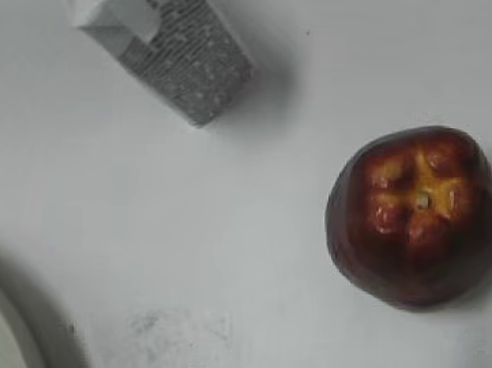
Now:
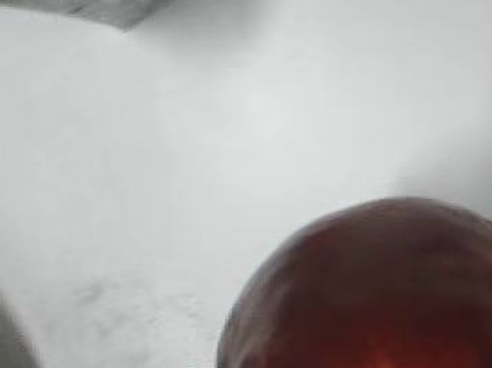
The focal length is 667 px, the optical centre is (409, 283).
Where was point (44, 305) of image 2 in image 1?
[107, 337]
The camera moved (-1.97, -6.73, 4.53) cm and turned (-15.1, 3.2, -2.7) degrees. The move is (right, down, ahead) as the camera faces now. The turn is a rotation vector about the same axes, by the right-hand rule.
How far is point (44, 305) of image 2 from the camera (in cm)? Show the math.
Match in image 1: (107, 337)
Lens distortion: small
Corrected for the turn = (107, 337) rotated by (15.1, -3.2, 2.7) degrees = (57, 143)
Parallax in y = 143 - 305 = -162 px
Pixels from centre = 143 - 283 = -140 px
Depth = (focal length · move down - pixels from centre · move ahead) / parallax = (667 · (-6.73) - (-140) · 4.53) / (-162) = (-4488.91 - (-634.2)) / (-162) = -3854.71 / (-162) = 23.8 cm
